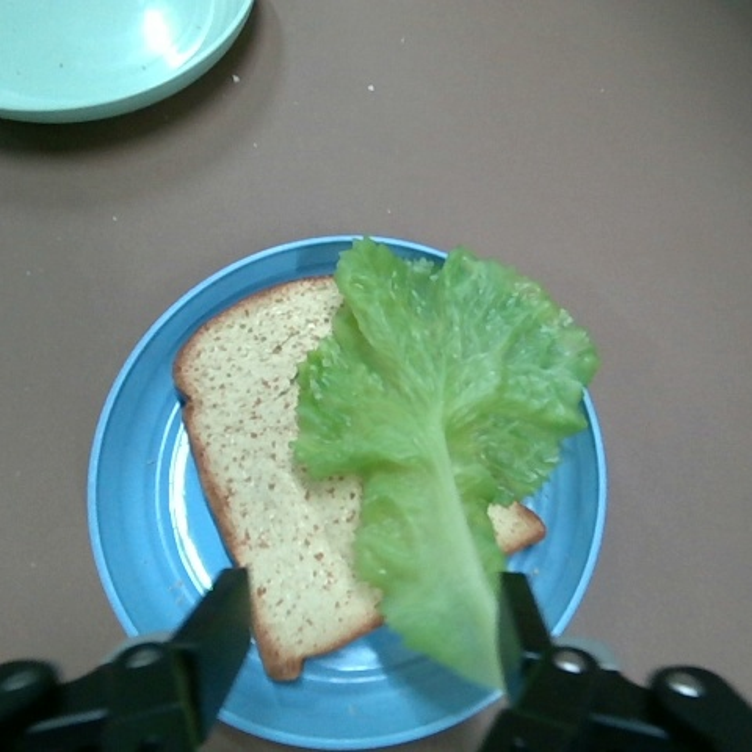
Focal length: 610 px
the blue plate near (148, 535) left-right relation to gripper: Left.
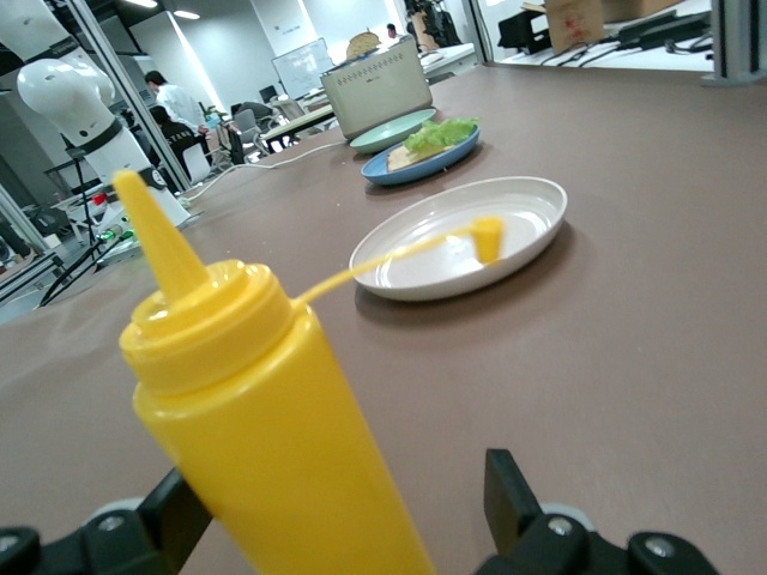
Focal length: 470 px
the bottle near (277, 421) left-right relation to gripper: Left.
